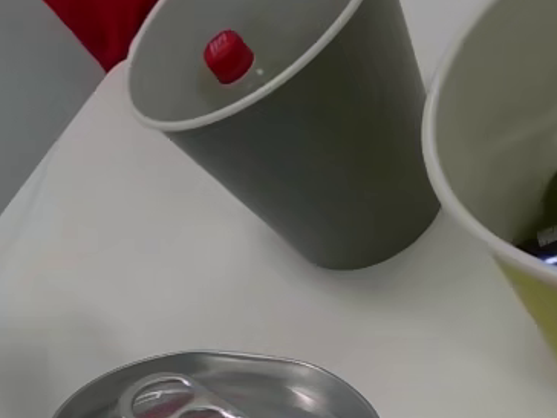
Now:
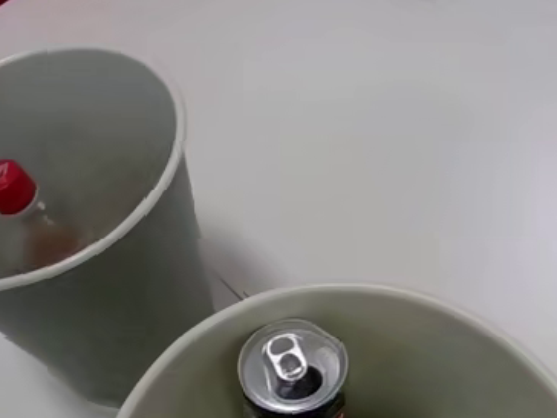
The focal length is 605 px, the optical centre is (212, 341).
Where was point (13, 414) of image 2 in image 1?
[276, 310]
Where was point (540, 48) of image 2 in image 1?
out of view
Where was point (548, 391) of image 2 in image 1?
out of view
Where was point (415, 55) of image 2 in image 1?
out of view
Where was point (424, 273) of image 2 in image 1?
out of view
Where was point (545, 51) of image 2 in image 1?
out of view
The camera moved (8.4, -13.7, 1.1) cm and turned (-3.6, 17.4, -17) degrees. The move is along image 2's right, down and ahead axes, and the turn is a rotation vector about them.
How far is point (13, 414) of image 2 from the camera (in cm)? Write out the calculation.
Match in image 1: (276, 310)
Lens distortion: small
Corrected for the turn = (276, 310) rotated by (3.6, -17.4, 17) degrees = (105, 264)
Disparity in y = 264 - 414 = -150 px
Pixels from centre = 264 - 341 = -77 px
Depth = (focal length * move down - pixels from centre * move ahead) / disparity = (605 * (-13.7) - (-77) * 1.1) / (-150) = (-8288.5 - (-84.7)) / (-150) = -8203.8 / (-150) = 54.7 cm
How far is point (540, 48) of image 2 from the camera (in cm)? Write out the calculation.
Match in image 1: out of view, so can't triangulate
Depth ~ 65.2 cm
